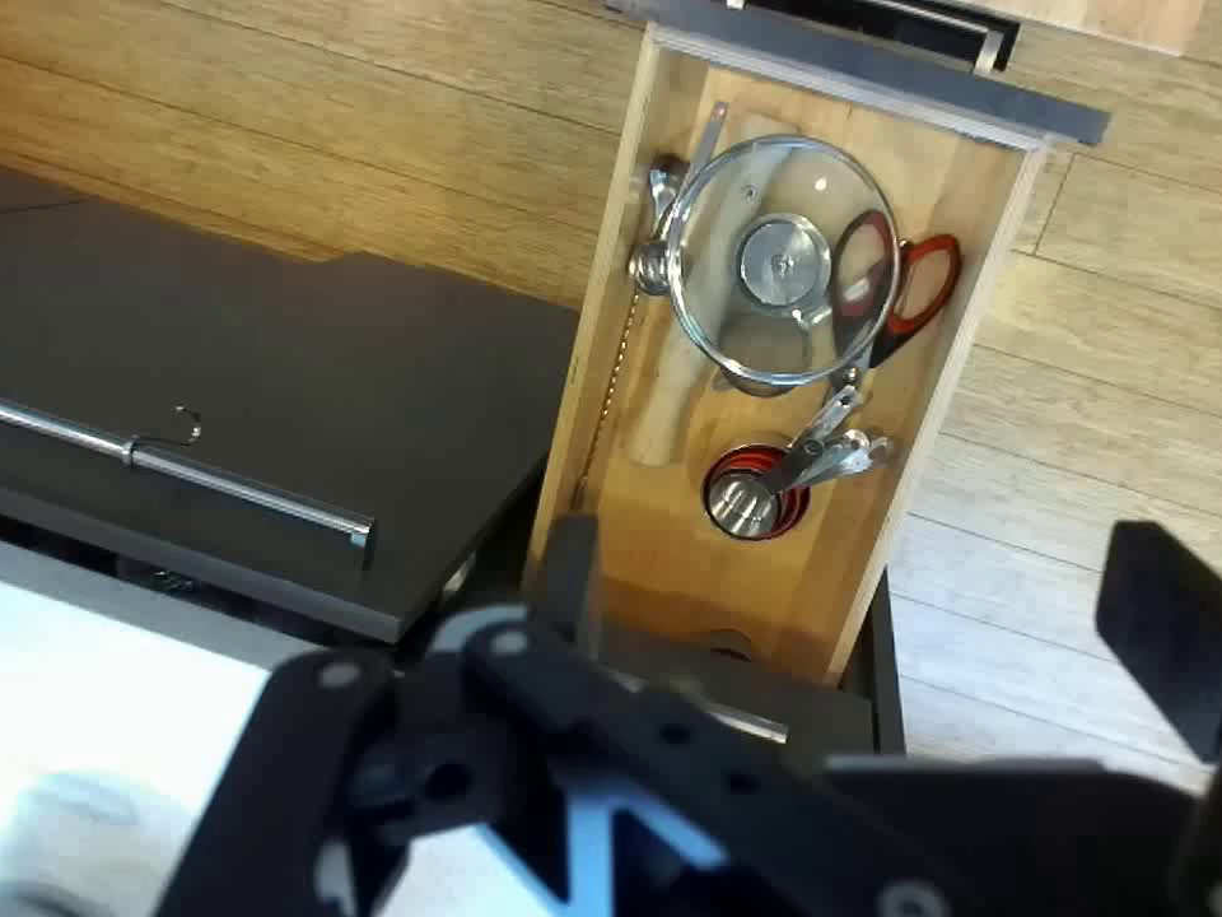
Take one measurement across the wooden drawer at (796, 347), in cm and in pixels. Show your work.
Physical size ≈ 27.2 cm
Edge pixels: (589, 285), (951, 394)
Apparent size = sqrt((951 - 589)^2 + (394 - 285)^2) = 378 px
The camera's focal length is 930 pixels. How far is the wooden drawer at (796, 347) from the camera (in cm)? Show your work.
Distance from the camera = focal length * physical size / apparent size = 930 * 27.2 / 378 = 66.9 cm
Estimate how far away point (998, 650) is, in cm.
155.0
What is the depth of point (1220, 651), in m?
0.13
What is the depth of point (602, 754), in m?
0.09
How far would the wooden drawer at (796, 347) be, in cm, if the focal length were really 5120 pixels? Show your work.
Distance from the camera = focal length * physical size / apparent size = 5120 * 27.2 / 378 = 368.4 cm
